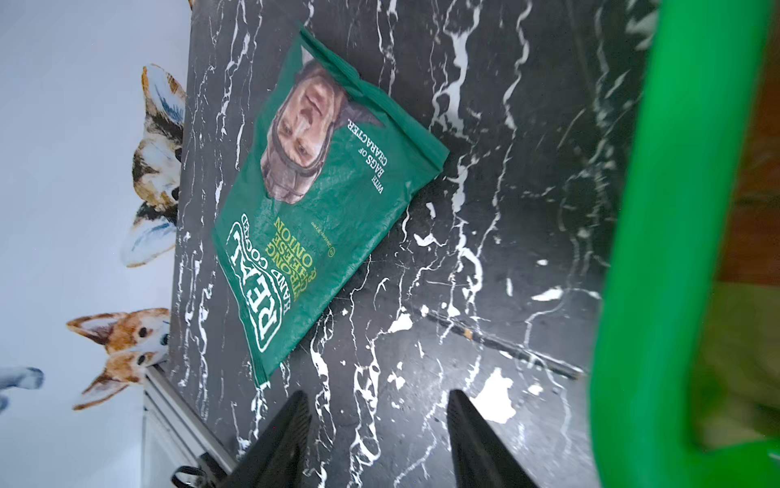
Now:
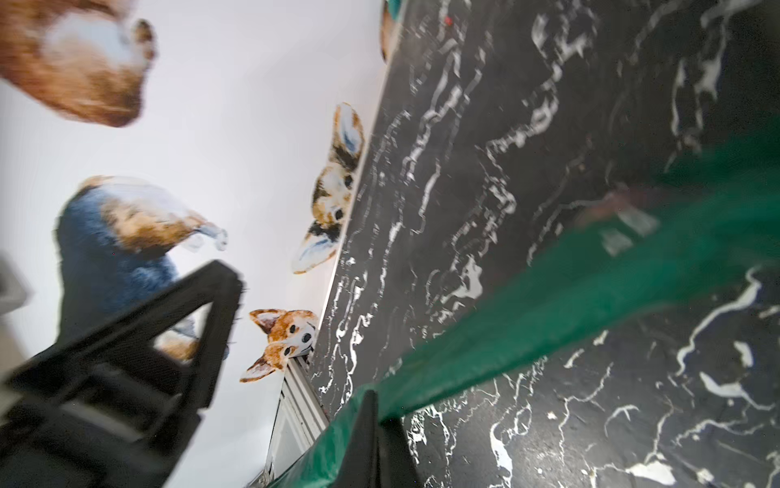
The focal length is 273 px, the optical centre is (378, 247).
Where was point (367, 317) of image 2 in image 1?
[209, 289]
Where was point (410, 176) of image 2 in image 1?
[223, 131]
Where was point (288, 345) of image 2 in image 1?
[141, 352]
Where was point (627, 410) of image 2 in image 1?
[382, 281]
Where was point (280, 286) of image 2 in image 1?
[109, 285]
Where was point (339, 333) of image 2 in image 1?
[187, 316]
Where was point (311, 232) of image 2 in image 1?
[141, 216]
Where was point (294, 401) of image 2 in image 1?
[157, 410]
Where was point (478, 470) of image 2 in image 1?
[306, 386]
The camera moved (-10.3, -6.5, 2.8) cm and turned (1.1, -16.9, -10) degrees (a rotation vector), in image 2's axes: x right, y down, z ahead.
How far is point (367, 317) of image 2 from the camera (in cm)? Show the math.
Match in image 1: (209, 289)
Lens distortion: small
With the camera's turn undone = (209, 289) rotated by (-1.1, 16.9, 10) degrees = (301, 269)
Parallax in x = 301 − 367 = -66 px
Pixels from centre = 301 − 378 = -77 px
Depth = (focal length × move right − pixels from centre × move ahead) / parallax = (273 × (-10.3) − (-77) × 2.8) / (-66) = (-2811.9 − (-215.6)) / (-66) = -2596.3 / (-66) = 39.3 cm
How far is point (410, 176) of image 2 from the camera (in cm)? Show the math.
Match in image 1: (223, 131)
Lens distortion: small, but non-square pixels can throw off triangulation
Depth ≈ 35.6 cm
